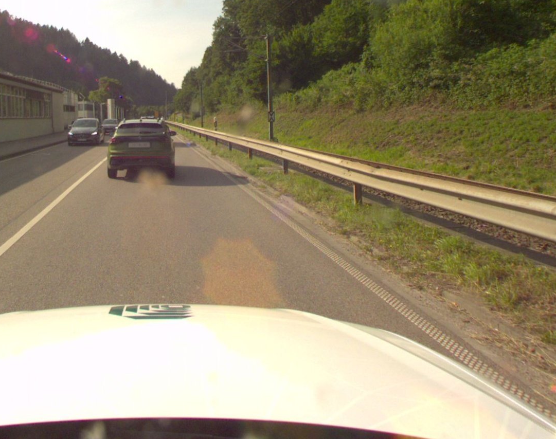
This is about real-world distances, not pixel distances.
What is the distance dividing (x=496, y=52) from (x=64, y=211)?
74.8 ft

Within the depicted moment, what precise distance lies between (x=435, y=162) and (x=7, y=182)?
1472 centimetres

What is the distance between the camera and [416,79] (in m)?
27.7

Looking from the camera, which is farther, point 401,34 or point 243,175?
point 401,34

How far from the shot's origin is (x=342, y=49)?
55964mm

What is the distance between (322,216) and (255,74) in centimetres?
5494

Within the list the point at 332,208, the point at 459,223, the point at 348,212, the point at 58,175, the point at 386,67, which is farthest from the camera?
the point at 386,67

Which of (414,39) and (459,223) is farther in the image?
(414,39)

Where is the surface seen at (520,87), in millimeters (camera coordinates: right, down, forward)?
(9083, -5278, 22038)

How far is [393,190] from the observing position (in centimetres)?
658

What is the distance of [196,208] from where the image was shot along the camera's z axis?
8.52m

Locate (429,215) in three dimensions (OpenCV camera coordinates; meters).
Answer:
(1.86, -0.12, 7.38)

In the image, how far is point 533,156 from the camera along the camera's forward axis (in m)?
16.8

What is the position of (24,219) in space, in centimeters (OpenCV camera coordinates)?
(-379, 9, 700)

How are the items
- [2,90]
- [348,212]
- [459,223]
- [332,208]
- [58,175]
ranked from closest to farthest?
[459,223], [348,212], [332,208], [58,175], [2,90]

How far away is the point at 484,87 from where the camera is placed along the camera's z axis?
24.3 metres

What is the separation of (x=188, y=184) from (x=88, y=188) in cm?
230

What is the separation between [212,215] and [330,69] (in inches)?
2149

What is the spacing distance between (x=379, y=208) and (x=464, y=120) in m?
16.7

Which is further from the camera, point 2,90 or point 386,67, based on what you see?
point 386,67

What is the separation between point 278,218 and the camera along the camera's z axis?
7708 millimetres

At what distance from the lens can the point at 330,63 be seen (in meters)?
59.8

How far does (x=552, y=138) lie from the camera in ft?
56.0
